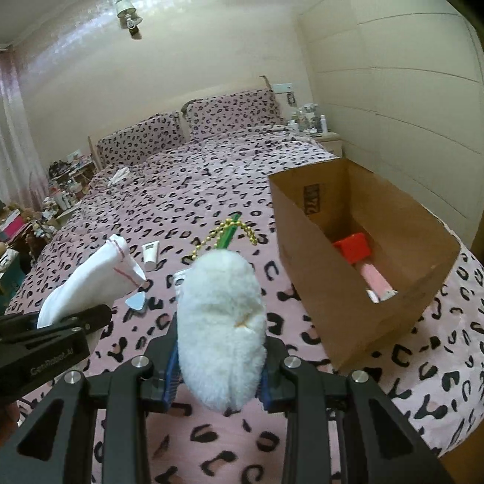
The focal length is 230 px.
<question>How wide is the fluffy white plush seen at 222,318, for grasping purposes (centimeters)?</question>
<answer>About 3.3 centimetres.</answer>
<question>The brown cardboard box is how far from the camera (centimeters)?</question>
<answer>About 33.2 centimetres.</answer>
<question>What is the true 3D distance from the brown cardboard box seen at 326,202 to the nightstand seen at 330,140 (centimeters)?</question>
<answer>About 153.6 centimetres.</answer>
